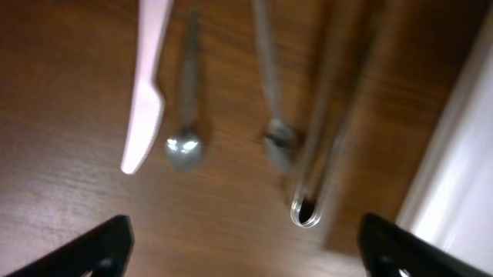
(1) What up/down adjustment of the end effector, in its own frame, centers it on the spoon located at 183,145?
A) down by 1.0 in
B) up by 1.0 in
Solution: A) down by 1.0 in
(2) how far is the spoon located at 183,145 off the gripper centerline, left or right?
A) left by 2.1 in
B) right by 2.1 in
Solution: A) left by 2.1 in
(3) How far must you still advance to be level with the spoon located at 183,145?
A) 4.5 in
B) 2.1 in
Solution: A) 4.5 in
